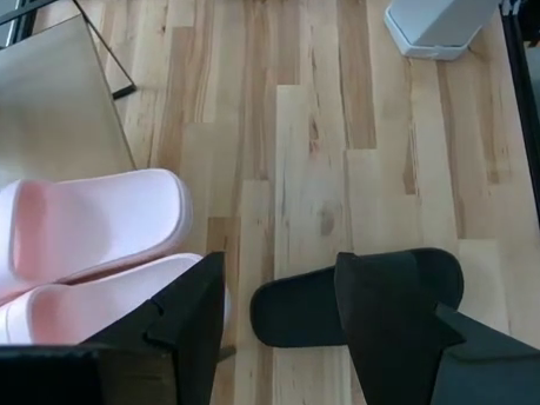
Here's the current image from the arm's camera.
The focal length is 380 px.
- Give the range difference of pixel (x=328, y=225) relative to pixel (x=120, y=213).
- 163 mm
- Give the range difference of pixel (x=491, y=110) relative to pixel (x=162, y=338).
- 465 mm
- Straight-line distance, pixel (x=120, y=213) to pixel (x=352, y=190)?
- 297 mm
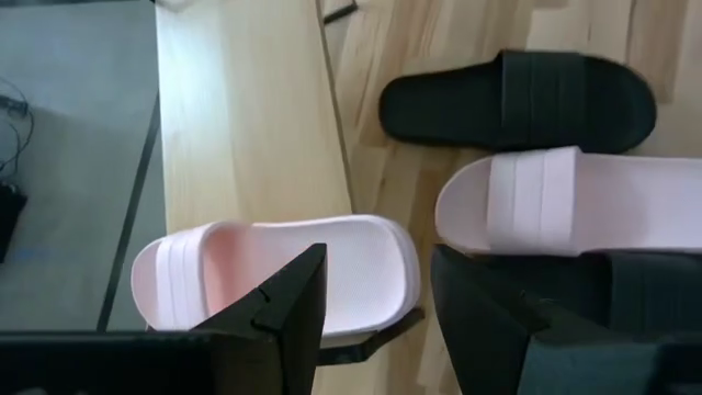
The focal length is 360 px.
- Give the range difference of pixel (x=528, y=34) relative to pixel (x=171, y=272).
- 123 mm
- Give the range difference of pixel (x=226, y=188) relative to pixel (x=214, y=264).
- 71 mm
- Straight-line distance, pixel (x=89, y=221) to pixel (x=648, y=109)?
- 2451 mm
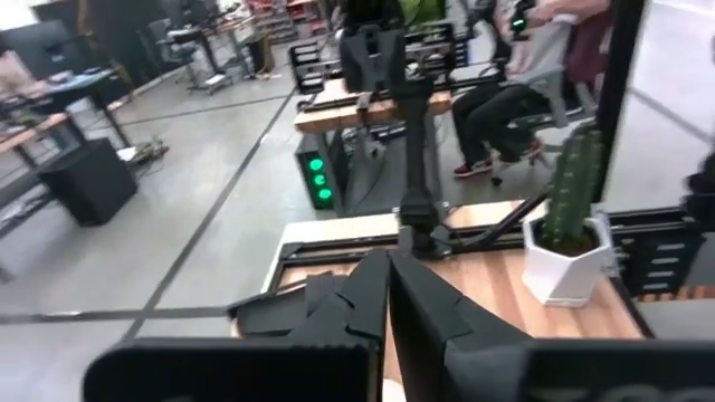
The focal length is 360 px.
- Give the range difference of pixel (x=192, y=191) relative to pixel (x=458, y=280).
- 2733 mm
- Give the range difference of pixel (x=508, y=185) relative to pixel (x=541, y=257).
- 1927 mm
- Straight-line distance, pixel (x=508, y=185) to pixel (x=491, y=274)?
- 1962 mm
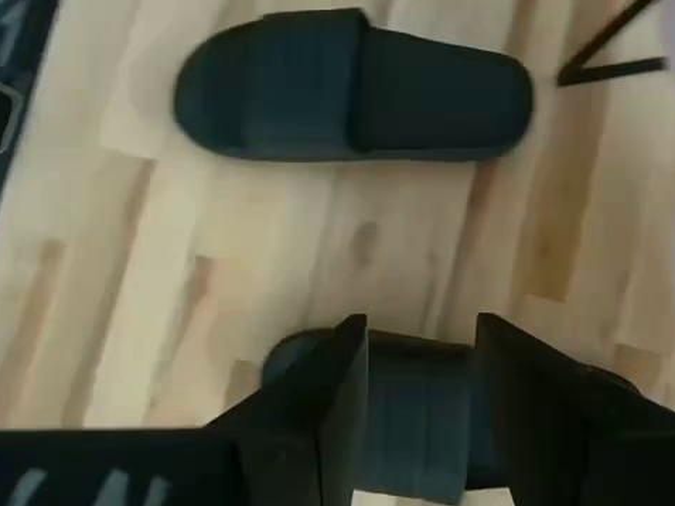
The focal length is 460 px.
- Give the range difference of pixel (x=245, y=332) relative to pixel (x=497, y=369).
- 239 mm
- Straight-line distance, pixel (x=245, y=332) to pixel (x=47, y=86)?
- 223 mm
